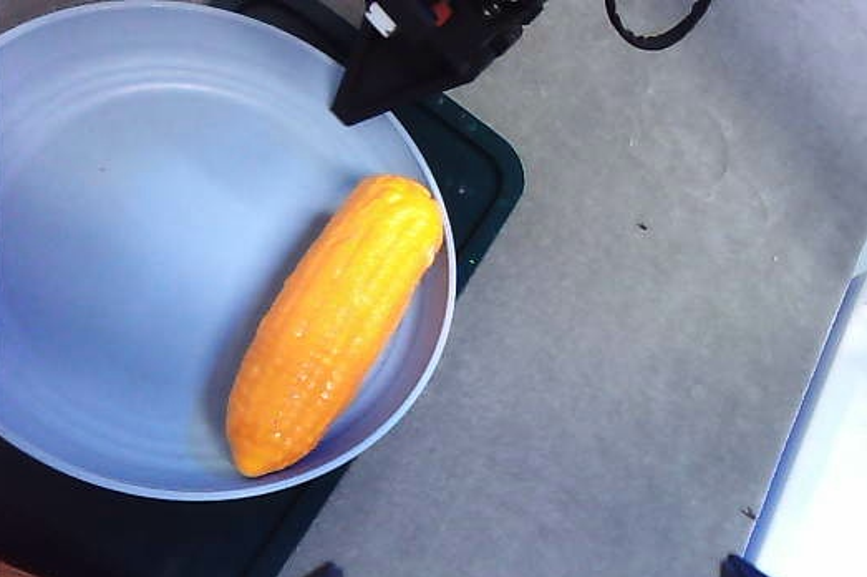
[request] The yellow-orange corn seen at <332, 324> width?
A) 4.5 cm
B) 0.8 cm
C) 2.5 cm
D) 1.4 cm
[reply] A
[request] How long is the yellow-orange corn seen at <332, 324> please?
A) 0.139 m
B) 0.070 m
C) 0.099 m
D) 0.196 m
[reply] A
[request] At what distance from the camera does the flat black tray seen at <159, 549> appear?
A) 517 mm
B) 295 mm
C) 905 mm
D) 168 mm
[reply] B
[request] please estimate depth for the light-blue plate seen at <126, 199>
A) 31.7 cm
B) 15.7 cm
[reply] A
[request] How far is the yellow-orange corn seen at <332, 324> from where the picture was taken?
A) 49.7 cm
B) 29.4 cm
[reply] B
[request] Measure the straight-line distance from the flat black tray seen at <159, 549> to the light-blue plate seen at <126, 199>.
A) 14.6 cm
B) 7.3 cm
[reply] A
